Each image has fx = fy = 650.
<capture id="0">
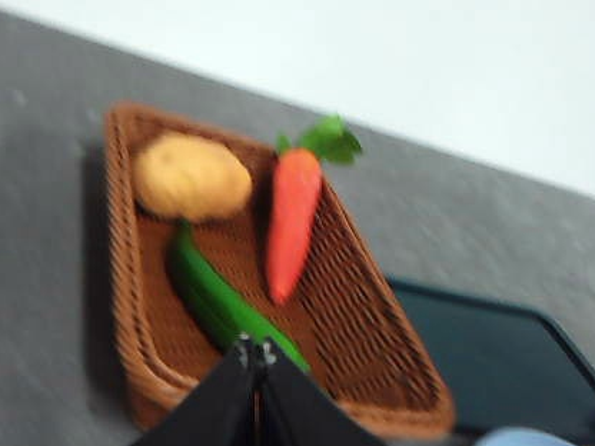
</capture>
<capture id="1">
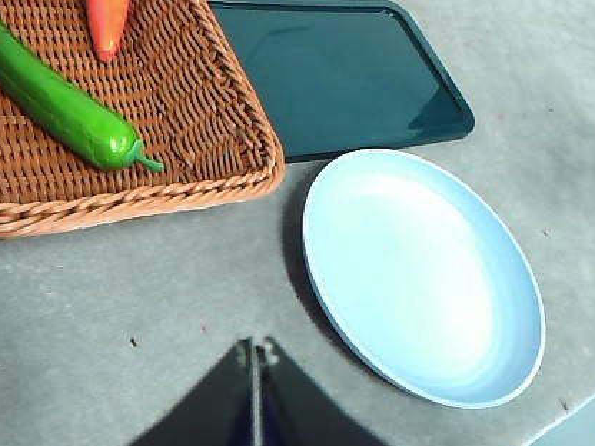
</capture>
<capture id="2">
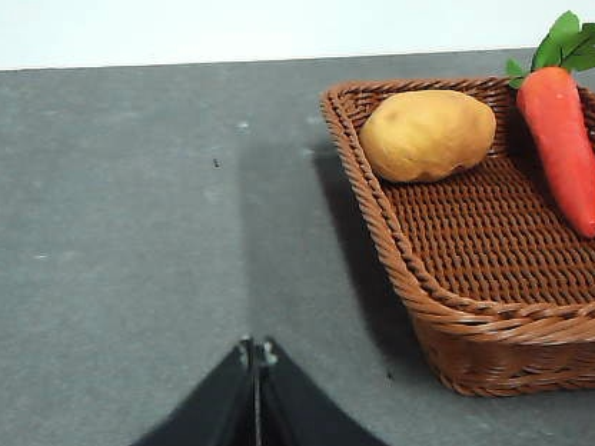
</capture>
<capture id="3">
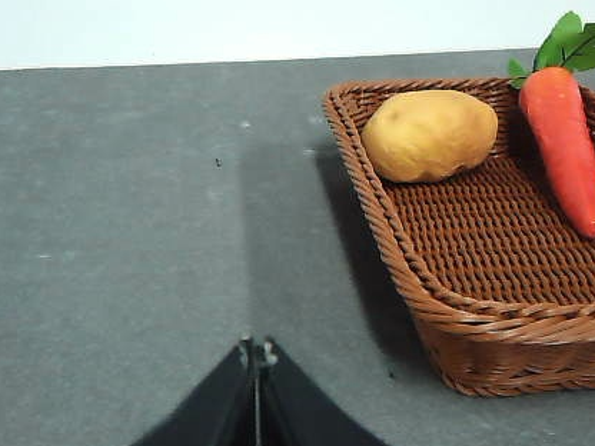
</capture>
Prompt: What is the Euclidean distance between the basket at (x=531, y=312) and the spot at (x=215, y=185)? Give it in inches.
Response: 11.0in

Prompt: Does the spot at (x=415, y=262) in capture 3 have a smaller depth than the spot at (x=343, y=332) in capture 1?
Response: yes

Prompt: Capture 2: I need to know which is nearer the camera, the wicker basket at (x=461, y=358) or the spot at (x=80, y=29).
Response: the wicker basket at (x=461, y=358)

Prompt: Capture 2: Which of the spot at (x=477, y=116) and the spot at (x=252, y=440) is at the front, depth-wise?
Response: the spot at (x=252, y=440)

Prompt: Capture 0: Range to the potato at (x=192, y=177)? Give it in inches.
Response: 18.2in

